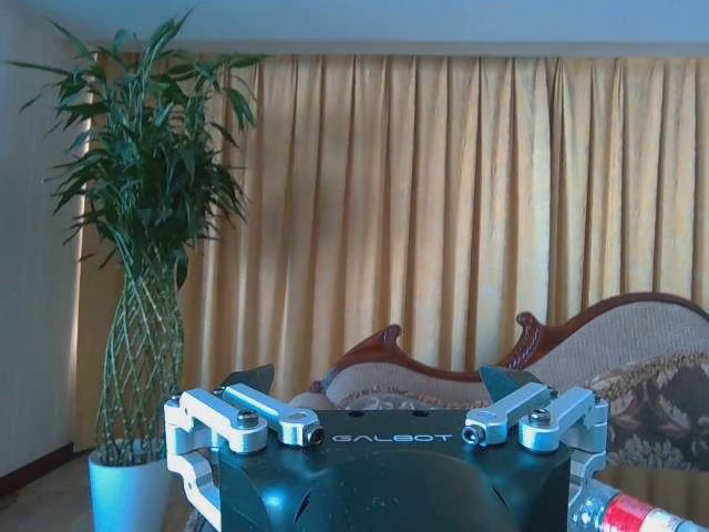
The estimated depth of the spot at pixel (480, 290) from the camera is 2372 millimetres.
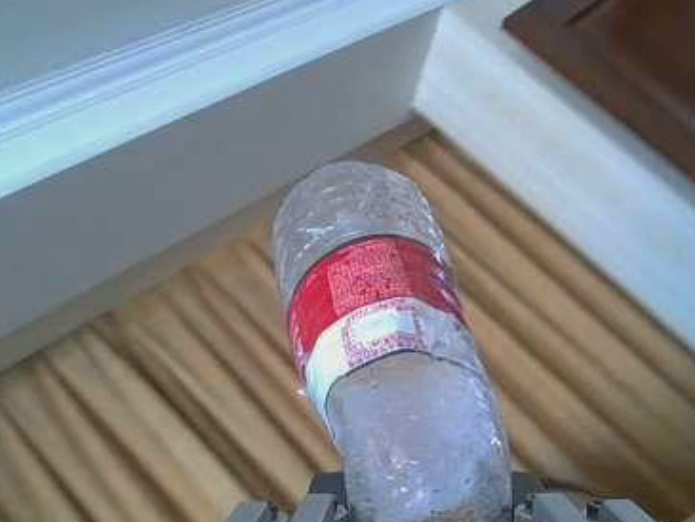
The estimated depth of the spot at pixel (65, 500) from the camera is 2124 millimetres.
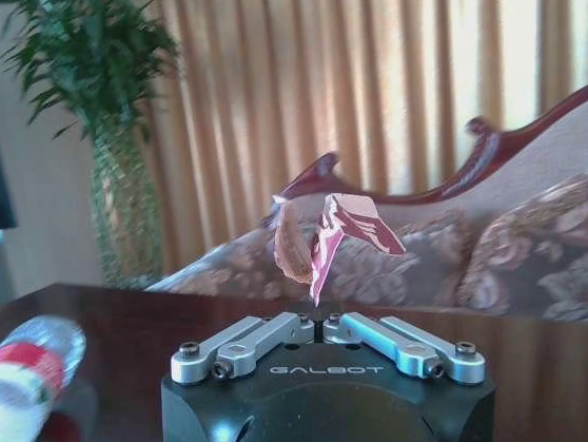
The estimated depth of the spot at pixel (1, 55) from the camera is 2232 millimetres.
